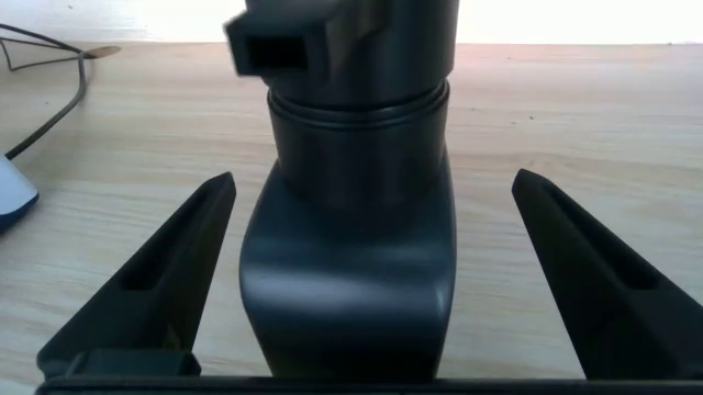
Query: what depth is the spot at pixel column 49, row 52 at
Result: 471 millimeters
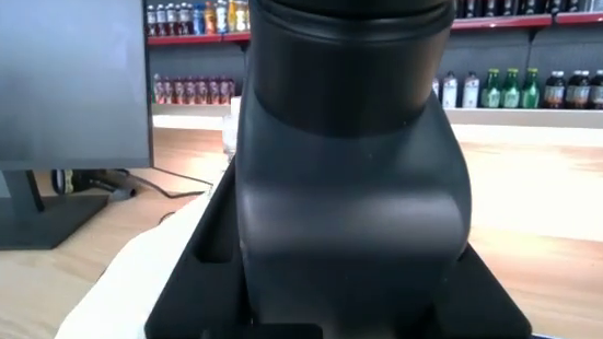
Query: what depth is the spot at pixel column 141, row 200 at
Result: 692 millimeters
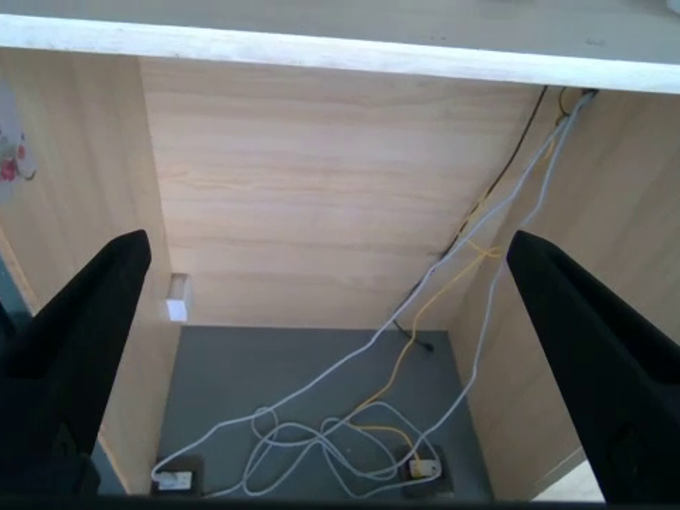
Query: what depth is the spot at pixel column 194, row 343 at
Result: 1242 millimeters
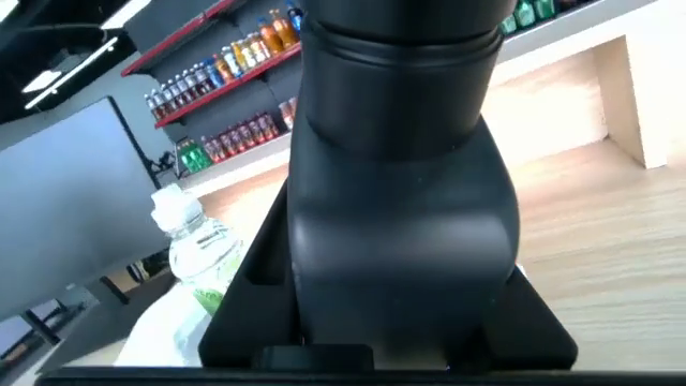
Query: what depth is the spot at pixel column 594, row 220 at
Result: 374 millimeters
